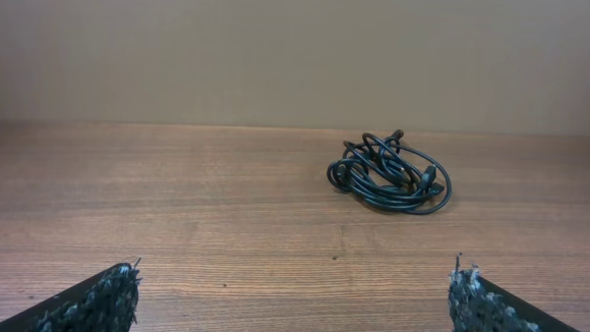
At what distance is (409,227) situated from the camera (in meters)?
0.388

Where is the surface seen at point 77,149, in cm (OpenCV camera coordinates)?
(-34.3, -2.6, 52.1)

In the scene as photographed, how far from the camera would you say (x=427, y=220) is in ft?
1.315

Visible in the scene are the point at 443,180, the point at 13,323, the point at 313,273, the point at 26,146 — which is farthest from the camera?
the point at 26,146

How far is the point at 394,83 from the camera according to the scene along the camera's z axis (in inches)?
23.67

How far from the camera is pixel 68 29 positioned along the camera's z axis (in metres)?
0.537

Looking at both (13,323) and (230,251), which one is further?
(230,251)

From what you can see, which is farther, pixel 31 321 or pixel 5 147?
pixel 5 147

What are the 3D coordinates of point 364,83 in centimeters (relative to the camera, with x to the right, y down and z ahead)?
(12.7, -15.1, 60.0)

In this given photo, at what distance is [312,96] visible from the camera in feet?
2.000

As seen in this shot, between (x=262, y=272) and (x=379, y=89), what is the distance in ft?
1.379

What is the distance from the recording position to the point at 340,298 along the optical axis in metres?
0.296

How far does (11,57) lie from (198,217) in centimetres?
46.7

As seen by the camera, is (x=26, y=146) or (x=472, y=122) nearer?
(x=26, y=146)

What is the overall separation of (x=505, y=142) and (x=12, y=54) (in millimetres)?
889

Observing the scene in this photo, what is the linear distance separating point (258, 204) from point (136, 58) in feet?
1.167

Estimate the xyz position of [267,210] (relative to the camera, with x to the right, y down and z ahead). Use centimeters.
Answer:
(-3.4, 5.4, 40.6)

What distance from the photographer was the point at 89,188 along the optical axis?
0.429 m

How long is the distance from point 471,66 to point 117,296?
25.94 inches

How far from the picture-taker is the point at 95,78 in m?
0.579

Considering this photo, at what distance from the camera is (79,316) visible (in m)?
0.072

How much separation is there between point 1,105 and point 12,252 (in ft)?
1.354

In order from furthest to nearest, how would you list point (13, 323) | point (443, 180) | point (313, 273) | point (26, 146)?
1. point (26, 146)
2. point (443, 180)
3. point (313, 273)
4. point (13, 323)
